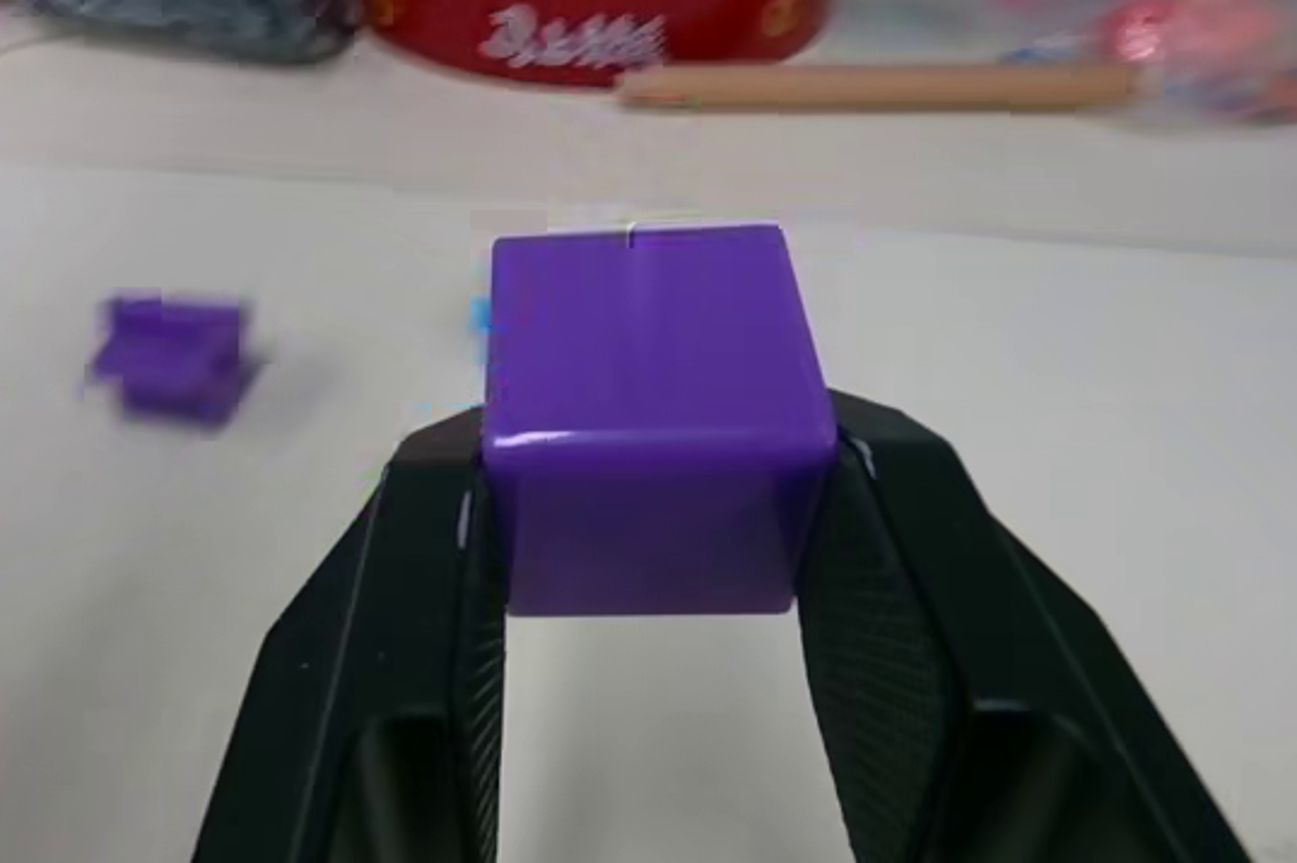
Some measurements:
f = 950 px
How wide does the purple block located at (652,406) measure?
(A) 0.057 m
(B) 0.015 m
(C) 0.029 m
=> C
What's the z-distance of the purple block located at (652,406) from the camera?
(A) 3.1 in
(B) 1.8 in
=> A
